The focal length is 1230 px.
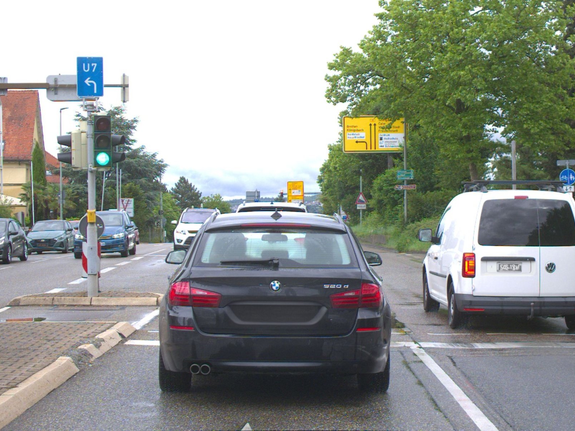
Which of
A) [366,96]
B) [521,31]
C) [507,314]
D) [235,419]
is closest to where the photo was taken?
[235,419]

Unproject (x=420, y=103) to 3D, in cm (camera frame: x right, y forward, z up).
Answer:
(582, 5390, 488)

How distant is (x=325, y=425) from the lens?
28.4ft

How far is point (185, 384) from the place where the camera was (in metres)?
9.37

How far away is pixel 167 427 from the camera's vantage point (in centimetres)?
864

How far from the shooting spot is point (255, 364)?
8764 mm

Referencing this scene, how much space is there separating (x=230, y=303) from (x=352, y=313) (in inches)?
34.6

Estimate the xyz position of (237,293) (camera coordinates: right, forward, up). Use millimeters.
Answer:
(-357, 8781, -553)

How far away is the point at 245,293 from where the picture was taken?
880 centimetres

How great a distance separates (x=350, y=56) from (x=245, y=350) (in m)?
45.4

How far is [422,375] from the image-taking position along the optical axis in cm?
1128

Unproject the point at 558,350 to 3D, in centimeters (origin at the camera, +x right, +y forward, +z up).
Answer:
(300, 1359, -148)

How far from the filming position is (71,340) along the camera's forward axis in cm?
1289

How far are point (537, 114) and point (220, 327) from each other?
4354 cm

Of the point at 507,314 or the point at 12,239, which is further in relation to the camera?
the point at 12,239

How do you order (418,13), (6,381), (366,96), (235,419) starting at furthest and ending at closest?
(366,96) > (418,13) > (6,381) > (235,419)

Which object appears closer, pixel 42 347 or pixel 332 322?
pixel 332 322

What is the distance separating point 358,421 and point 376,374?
381 mm

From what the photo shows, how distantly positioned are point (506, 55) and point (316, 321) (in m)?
42.6

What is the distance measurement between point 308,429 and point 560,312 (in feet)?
23.2

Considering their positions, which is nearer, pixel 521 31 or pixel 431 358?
pixel 431 358

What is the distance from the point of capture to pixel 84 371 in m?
11.1

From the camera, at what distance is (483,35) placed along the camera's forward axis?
159 feet
